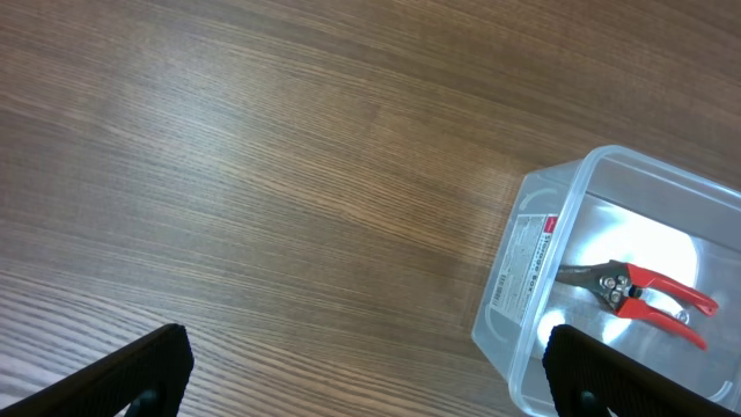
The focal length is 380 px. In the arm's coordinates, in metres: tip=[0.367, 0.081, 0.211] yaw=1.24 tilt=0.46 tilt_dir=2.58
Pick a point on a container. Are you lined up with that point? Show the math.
Container: at (614, 206)
Spot straight below the gripper: (340, 245)
Error right in the image ≈ 0.258 m
Error up in the image ≈ 0.037 m
Image right, in the arm's axes = (cos(yaw), sin(yaw)) = (cos(1.24), sin(1.24)) = (0.325, 0.946)
Image up, in the arm's axes = (-sin(yaw), cos(yaw)) = (-0.946, 0.325)
Move = error right × image right + error up × image up = 0.258 × (0.325, 0.946) + 0.037 × (-0.946, 0.325) = (0.049, 0.256) m
Target = tip + move = (0.367, 0.081) + (0.049, 0.256) = (0.416, 0.337) m
Length of the move = √(0.049² + 0.256²) = 0.261 m
Lined up (within 0.02 m)? 0.261 ≥ 0.02, so no
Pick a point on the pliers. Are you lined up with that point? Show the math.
Pliers: at (616, 279)
Spot straight below the gripper: (340, 245)
Error right in the image ≈ 0.253 m
Error up in the image ≈ -0.031 m
Image right, in the arm's axes = (cos(yaw), sin(yaw)) = (cos(1.24), sin(1.24)) = (0.325, 0.946)
Image up, in the arm's axes = (-sin(yaw), cos(yaw)) = (-0.946, 0.325)
Move = error right × image right + error up × image up = 0.253 × (0.325, 0.946) + (-0.031) × (-0.946, 0.325) = (0.112, 0.229) m
Target = tip + move = (0.367, 0.081) + (0.112, 0.229) = (0.479, 0.310) m
Length of the move = √(0.112² + 0.229²) = 0.255 m
Lined up (within 0.02 m)? 0.255 ≥ 0.02, so no
